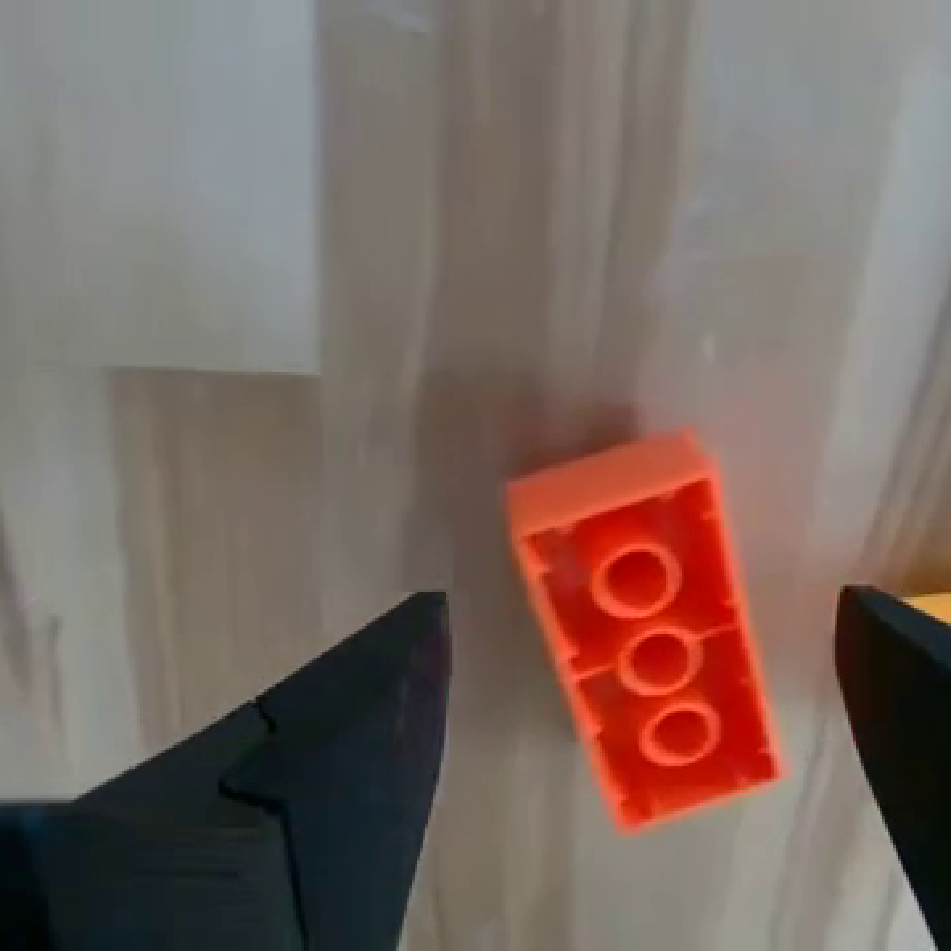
the red block located at (622, 542) width across: 1.2 in
length (the red block located at (622, 542)): 2.5 in
sensor-to-red block located at (622, 542) distance: 5.2 in
